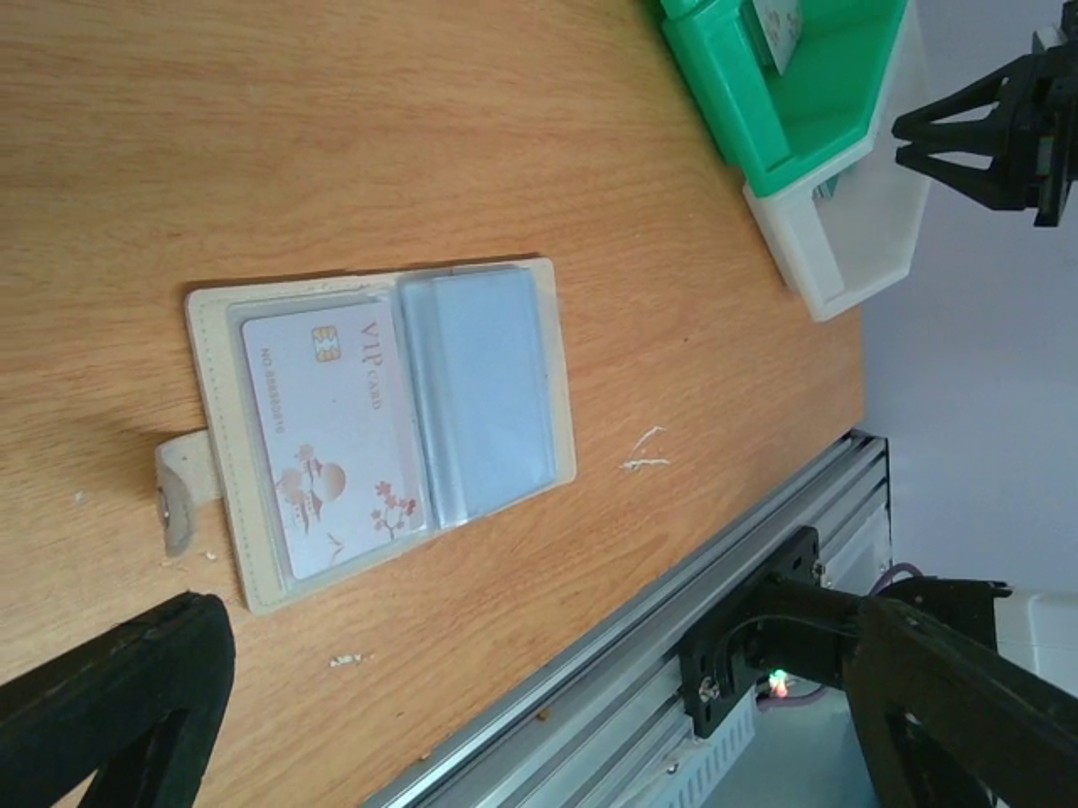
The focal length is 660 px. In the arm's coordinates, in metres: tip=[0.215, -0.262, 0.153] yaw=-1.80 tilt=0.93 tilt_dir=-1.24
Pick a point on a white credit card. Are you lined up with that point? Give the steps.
White credit card: pixel (327, 374)
Spot straight below the gripper: (175, 506)
Gap right in the image ~ 0.045 m
Gap up in the image ~ 0.038 m
Image right, in the arm's axes = (cos(yaw), sin(yaw)) = (cos(-1.80), sin(-1.80)) = (-0.227, -0.974)
Image up, in the arm's axes = (-sin(yaw), cos(yaw)) = (0.974, -0.227)
Move = gap right * image right + gap up * image up = 0.045 * (-0.227, -0.974) + 0.038 * (0.974, -0.227) = (0.027, -0.052) m
Goal = tip + move = (0.215, -0.262) + (0.027, -0.052) = (0.242, -0.314) m
Distance to move = sqrt(0.027**2 + (-0.052)**2) = 0.059 m
Lined up (within 0.02 m)? 0.059 >= 0.02, so no
